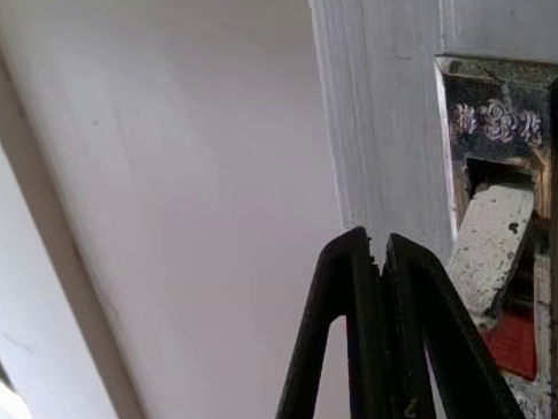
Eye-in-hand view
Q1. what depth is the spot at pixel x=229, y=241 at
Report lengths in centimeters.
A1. 65.2 cm

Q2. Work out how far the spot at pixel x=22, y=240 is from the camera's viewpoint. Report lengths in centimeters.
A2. 92.7 cm

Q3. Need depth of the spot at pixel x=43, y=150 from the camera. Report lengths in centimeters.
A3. 83.9 cm

